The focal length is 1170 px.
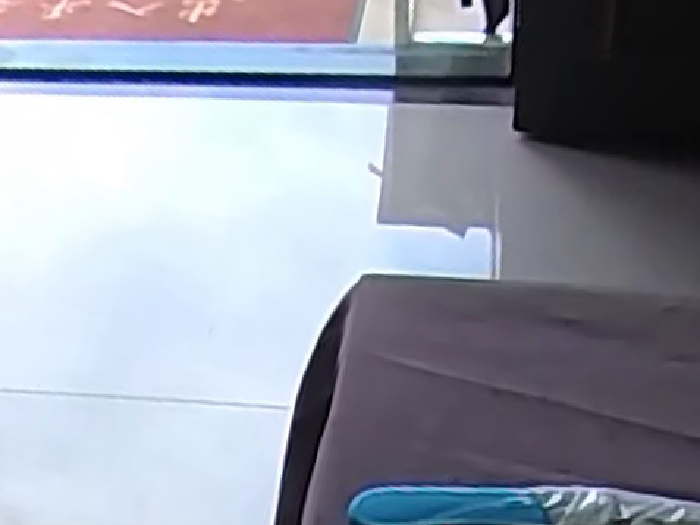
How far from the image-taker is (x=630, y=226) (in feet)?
5.74

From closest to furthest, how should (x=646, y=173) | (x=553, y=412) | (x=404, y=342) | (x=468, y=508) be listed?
(x=468, y=508)
(x=553, y=412)
(x=404, y=342)
(x=646, y=173)

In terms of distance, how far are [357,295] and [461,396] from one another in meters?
0.09

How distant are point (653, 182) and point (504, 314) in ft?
3.74

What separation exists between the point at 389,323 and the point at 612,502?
0.515 feet

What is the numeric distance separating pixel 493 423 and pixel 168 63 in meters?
1.46

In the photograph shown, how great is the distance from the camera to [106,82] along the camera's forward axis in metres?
1.89

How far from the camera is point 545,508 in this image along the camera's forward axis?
0.46 m

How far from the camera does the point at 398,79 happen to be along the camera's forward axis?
1.80m

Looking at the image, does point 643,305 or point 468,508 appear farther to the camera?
point 643,305

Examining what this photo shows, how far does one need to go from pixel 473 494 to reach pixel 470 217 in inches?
57.80

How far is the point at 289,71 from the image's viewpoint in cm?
183.8

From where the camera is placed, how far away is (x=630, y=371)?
540 mm

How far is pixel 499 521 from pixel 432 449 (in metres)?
0.05

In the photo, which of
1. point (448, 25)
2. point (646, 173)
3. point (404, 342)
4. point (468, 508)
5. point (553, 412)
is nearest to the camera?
point (468, 508)

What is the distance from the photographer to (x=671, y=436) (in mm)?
499

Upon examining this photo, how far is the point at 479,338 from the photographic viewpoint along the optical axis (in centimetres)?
56.1

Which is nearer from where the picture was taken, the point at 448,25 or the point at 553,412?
the point at 553,412

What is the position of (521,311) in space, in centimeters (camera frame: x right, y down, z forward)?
(8.3, 2.4, 57.1)

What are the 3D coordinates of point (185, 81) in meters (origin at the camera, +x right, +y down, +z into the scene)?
(-0.264, -0.292, 1.868)

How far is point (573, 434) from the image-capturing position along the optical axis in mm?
500

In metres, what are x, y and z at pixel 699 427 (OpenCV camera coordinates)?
(0.147, 0.069, 0.503)

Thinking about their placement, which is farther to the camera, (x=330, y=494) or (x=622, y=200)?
(x=622, y=200)
